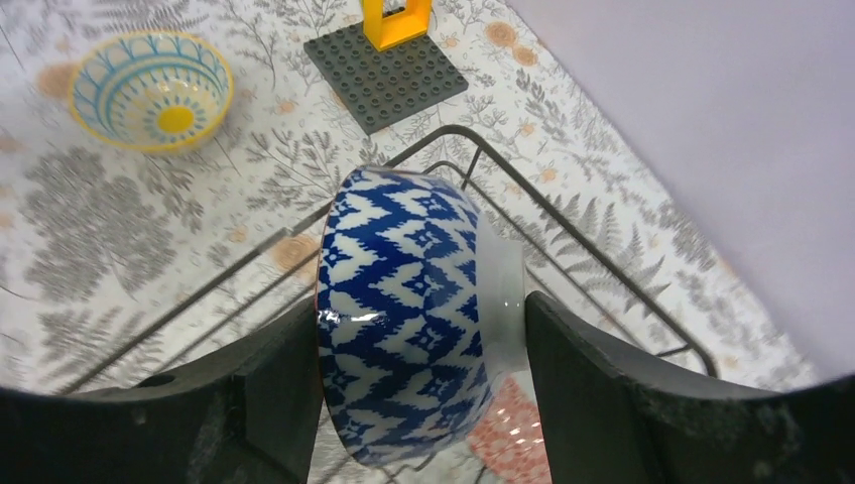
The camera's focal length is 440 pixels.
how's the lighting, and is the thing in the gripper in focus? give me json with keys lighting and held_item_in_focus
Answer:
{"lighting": "bright and even", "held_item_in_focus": true}
How big is the sideways gap from the hand to the blue bowl at column 403, row 333, and which way?
Answer:
7 millimeters to the left
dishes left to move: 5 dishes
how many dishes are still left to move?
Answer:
5 dishes
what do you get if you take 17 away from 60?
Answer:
60 minus 17 is 43.
does the tool need to go right to center on the spot at column 509, row 434
Answer:
yep
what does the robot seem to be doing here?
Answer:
it seems to be moving a patterned bowl into or out of a wire rack.
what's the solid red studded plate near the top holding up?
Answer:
the studded plate is grey, not red; there's a yellow piece on it
